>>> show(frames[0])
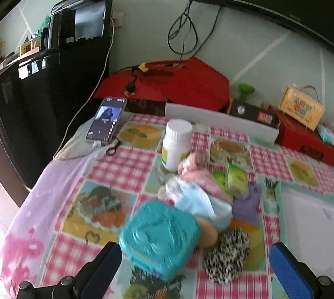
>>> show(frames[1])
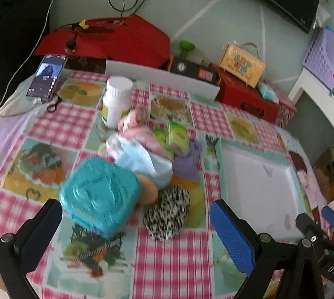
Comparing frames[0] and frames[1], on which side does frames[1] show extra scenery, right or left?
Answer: Right
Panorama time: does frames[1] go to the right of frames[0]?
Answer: Yes
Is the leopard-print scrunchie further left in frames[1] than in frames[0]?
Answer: Yes
